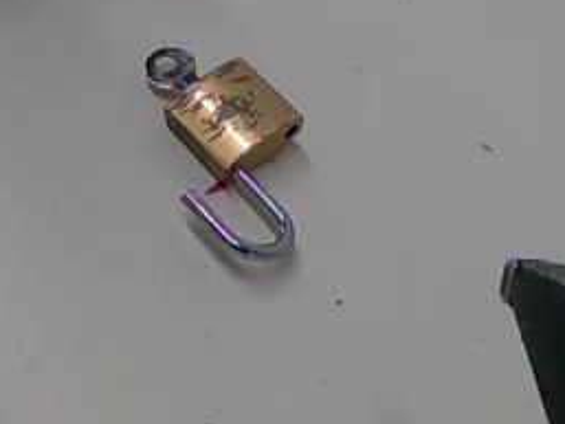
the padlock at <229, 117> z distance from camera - 0.202 m
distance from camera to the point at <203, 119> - 0.201 m
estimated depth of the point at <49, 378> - 0.165 m
